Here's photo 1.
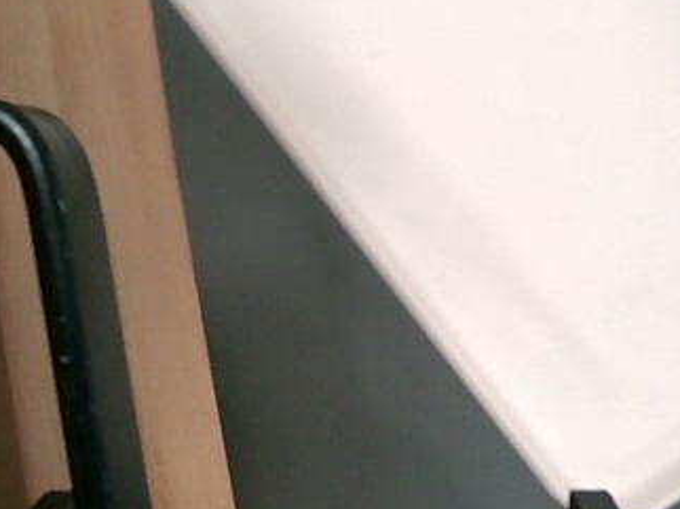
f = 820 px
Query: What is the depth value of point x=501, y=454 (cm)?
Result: ~39.2 cm
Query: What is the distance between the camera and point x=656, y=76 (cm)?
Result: ~36.0 cm
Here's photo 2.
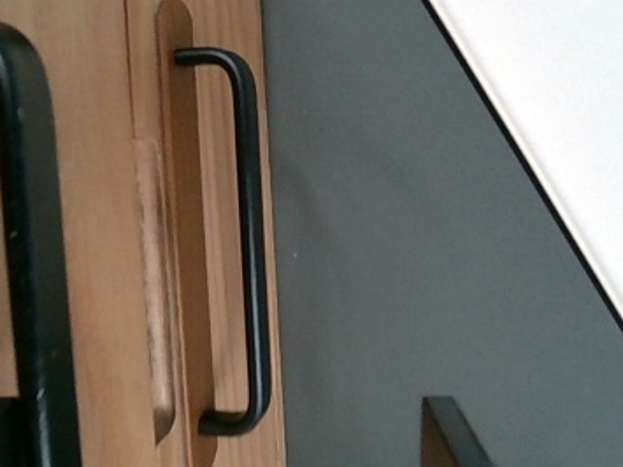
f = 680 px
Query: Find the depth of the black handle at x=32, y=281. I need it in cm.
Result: ~13.3 cm
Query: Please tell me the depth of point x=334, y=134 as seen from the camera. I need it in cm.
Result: ~40.4 cm
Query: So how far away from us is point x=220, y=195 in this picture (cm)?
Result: ~32.1 cm
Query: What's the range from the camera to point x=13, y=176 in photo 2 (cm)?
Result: ~12.8 cm
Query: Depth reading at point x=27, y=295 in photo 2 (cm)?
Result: ~13.3 cm
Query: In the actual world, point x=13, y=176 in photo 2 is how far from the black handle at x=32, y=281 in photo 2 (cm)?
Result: ~2.1 cm
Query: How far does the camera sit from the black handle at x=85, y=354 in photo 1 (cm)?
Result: ~13.7 cm
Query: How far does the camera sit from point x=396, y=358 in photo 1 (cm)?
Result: ~40.5 cm
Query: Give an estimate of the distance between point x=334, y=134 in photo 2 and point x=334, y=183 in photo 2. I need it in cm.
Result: ~3.0 cm
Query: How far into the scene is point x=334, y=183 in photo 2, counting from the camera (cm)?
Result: ~41.0 cm
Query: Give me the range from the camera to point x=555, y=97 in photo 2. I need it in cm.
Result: ~37.1 cm
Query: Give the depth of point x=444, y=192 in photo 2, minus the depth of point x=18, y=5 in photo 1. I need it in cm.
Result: 17.2 cm
